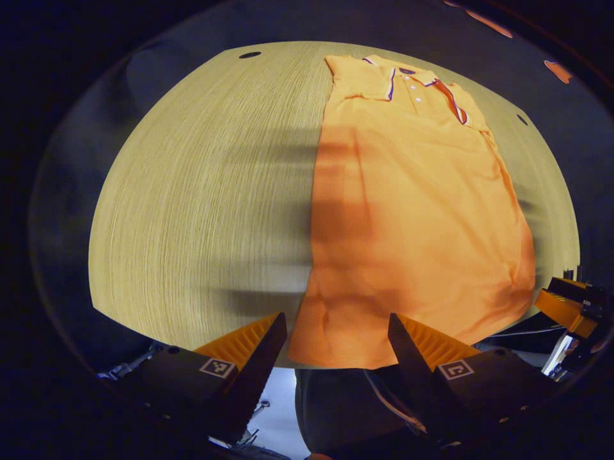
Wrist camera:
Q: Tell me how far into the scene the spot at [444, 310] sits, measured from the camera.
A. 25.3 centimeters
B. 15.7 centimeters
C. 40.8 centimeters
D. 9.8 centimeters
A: B
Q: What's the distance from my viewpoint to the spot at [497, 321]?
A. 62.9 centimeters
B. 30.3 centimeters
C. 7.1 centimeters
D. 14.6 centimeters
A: D
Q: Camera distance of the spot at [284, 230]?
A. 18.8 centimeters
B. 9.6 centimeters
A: A
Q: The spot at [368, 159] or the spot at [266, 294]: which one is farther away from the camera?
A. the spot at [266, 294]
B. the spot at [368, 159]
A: B
